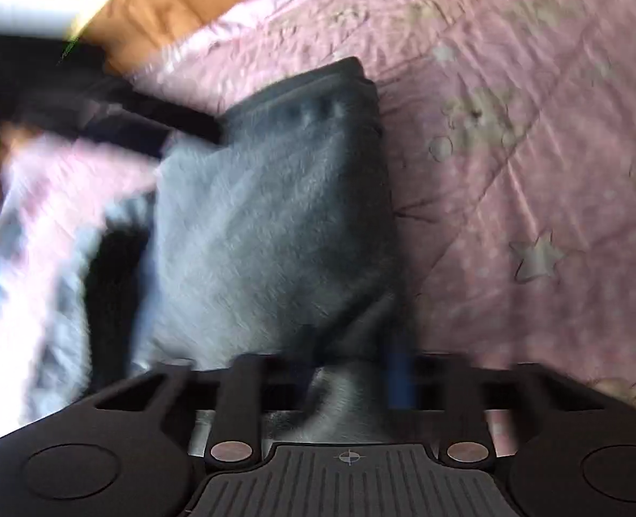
distance from camera to the spot at x=477, y=355: 5 in
the spot at x=395, y=494 depth from viewpoint: 2 in
lens-to-spot at x=563, y=240 distance: 5 in
more distant of the spot at x=115, y=160 / the spot at x=414, y=26: The spot at x=115, y=160
